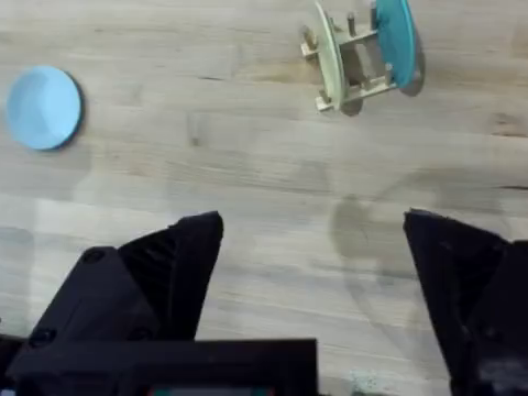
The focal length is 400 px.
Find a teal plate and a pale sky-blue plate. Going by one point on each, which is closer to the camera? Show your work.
Teal plate: pixel (394, 42), depth ~ 42.1 cm
Pale sky-blue plate: pixel (43, 107), depth ~ 55.5 cm
Depths: 42.1 < 55.5
Closer: teal plate
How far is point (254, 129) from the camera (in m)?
0.512
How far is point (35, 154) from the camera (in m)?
0.562
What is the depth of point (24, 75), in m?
0.559
